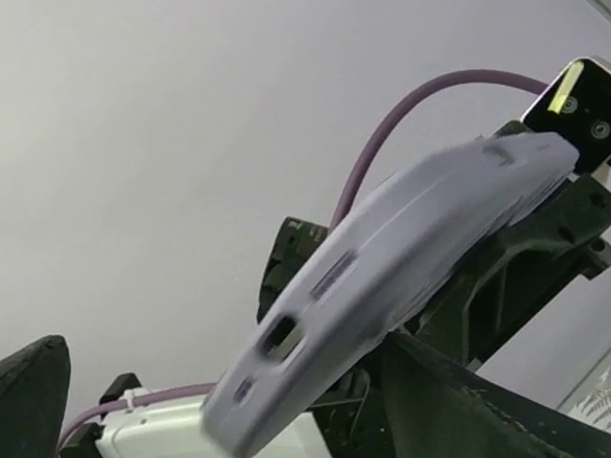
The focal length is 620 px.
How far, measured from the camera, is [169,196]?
796mm

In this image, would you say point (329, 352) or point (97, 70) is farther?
point (97, 70)

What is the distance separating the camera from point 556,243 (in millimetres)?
234

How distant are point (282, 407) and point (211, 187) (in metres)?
0.703

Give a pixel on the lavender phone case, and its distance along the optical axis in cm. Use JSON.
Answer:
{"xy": [372, 281], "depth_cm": 10.6}

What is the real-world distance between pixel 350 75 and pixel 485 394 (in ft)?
2.475

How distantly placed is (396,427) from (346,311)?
46mm

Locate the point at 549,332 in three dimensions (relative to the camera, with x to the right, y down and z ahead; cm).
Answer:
(32.8, 14.3, 87.2)

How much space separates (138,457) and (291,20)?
59.0 centimetres

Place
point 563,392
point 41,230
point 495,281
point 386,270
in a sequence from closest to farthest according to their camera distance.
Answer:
point 386,270
point 495,281
point 41,230
point 563,392

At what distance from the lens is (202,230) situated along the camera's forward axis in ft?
2.631

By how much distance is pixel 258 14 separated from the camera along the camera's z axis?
2.648ft

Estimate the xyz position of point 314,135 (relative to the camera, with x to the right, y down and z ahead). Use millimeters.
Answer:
(8, -121, 818)

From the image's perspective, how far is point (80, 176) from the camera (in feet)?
2.566

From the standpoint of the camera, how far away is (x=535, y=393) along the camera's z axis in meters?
0.870

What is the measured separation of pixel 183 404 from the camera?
421mm

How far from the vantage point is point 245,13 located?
0.805m

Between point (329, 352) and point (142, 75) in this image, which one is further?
point (142, 75)
